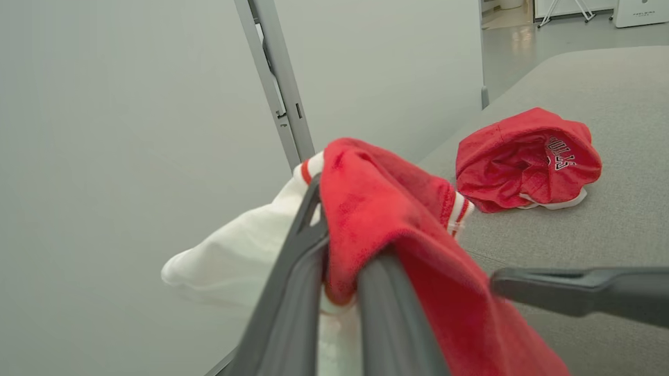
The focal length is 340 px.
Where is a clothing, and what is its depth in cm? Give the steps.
Position in the image: (529, 162)
Opposite edges: (526, 111), (530, 208)
Size in the image = √((530 - 526)² + (208 - 111)²) = 97 px
True size ≈ 13.3 cm
Distance from the camera = focal length × true size / size in the image = 340 × 13.3 / 97 = 46.6 cm
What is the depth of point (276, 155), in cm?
73.7
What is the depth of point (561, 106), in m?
0.71
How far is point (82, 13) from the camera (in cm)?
46.8
